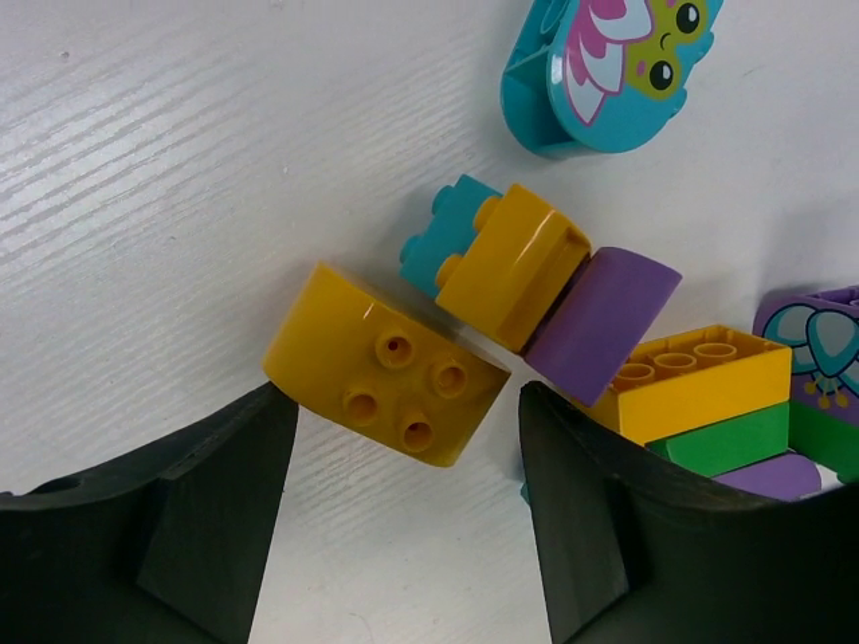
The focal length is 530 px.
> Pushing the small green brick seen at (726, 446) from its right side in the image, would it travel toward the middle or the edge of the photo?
the middle
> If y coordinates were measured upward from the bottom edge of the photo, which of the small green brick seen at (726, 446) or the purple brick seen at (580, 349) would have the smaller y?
the small green brick
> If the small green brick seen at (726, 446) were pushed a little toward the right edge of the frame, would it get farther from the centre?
yes
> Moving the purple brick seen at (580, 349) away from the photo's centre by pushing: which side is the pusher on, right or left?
left
